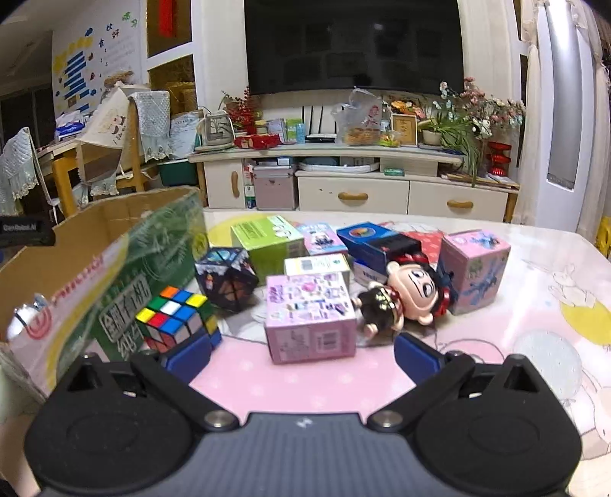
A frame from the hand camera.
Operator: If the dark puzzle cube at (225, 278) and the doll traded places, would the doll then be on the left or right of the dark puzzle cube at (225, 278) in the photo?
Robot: left
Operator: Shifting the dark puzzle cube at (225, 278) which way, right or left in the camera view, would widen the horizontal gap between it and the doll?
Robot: left
